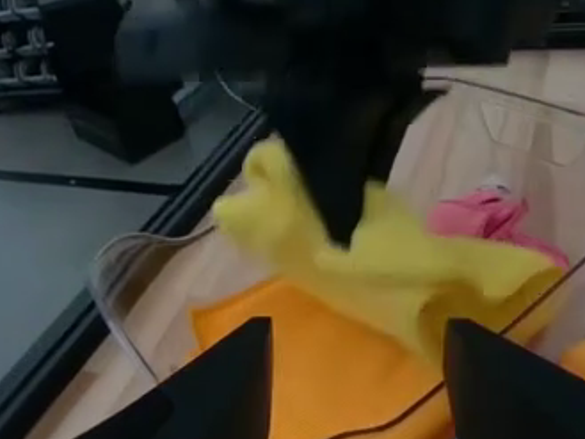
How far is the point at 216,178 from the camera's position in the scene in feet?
1.687

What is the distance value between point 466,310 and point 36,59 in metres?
2.964

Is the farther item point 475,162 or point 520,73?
point 520,73

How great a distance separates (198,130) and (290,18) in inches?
96.25

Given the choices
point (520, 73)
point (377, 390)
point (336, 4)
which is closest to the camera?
point (336, 4)

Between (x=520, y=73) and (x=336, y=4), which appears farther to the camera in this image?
(x=520, y=73)

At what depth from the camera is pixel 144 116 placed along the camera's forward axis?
2.390 m

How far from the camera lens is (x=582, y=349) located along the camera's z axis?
0.843 feet

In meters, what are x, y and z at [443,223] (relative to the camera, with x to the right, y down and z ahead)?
(0.088, 0.002, 0.333)

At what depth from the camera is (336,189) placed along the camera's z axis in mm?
233

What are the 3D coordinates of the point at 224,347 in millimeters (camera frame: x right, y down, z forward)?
(-10, 20, 90)

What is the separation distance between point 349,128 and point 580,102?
377 millimetres

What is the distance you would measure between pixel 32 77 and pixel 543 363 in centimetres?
313.1

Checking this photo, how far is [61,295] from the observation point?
185.3cm

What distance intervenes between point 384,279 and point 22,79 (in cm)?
306.8

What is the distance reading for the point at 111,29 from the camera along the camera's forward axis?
219.6cm

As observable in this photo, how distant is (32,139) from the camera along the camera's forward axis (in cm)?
284.2

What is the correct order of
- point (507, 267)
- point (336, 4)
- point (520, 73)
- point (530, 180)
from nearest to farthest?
point (336, 4) → point (507, 267) → point (530, 180) → point (520, 73)

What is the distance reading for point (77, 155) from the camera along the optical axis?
2609 mm

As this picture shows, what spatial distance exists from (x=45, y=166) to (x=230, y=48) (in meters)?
2.660

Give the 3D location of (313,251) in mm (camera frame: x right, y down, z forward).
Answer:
(9, 14, 245)

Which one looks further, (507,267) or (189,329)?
(189,329)

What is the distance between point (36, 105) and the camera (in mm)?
2978
